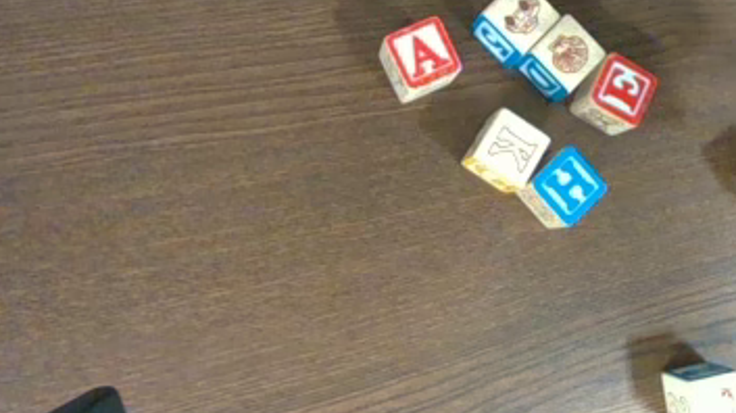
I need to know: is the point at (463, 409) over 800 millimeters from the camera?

No.

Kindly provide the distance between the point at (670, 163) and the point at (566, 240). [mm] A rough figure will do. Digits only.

79

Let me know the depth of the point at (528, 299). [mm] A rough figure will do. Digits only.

360

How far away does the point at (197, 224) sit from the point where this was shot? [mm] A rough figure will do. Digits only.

351

